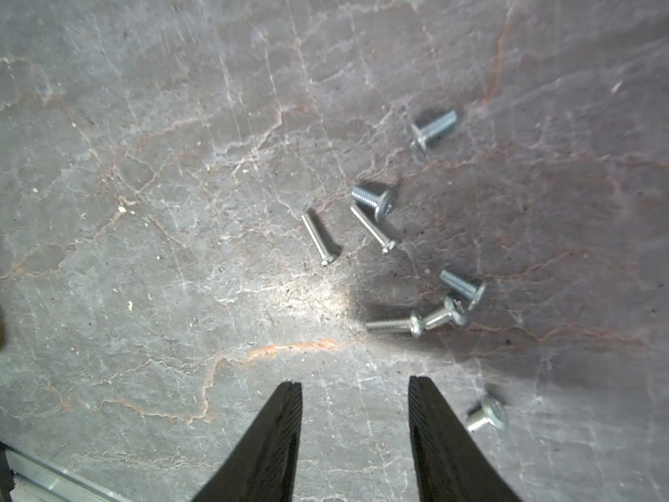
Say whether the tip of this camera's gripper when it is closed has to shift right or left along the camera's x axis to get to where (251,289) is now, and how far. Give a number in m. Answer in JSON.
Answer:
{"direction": "left", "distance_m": 0.048}

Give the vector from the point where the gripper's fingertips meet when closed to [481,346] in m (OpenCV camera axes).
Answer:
(0.051, -0.013, 0.012)

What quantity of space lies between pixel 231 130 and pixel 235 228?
0.135ft

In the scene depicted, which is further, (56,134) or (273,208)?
(56,134)

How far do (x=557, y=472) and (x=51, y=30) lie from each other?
0.994 ft

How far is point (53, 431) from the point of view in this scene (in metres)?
0.252

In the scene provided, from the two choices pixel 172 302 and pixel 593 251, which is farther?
pixel 172 302

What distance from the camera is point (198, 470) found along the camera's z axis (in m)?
0.194

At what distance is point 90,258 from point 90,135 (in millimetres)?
69

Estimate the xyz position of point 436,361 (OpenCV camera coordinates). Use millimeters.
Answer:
(43, 43, 116)

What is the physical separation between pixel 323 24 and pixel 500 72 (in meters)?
0.065

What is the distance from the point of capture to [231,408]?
16.8cm

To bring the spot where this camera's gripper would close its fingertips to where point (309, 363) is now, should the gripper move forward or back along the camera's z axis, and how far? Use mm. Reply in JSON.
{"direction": "forward", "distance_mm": 44}

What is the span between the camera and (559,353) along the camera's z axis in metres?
0.098

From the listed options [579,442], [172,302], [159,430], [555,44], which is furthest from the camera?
[159,430]

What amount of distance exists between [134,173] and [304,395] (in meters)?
0.138

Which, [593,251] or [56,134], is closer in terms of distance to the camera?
[593,251]

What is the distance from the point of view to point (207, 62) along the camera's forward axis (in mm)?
123

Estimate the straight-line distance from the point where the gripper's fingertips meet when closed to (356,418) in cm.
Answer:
5.0

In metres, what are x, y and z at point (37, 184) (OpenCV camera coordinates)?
(-0.180, -0.038, 0.184)

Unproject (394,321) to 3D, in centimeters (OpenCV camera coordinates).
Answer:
(2.6, 2.7, 11.9)

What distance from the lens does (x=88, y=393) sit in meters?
0.219

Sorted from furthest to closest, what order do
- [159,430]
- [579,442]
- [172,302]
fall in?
[159,430] → [172,302] → [579,442]

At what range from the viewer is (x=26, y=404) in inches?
10.11

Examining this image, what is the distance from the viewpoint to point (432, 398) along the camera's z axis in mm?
84

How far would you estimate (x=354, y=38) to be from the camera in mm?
99

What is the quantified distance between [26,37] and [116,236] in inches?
4.18
